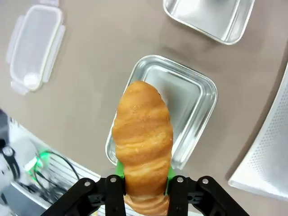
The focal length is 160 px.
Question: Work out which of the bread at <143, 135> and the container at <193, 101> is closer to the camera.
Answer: the bread

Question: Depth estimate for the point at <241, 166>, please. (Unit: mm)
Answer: 288 millimeters

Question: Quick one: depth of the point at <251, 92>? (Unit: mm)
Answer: 256 millimeters

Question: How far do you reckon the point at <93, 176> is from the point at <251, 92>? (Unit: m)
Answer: 0.524 meters

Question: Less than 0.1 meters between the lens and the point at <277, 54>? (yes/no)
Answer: no

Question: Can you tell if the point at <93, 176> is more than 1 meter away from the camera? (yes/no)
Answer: no

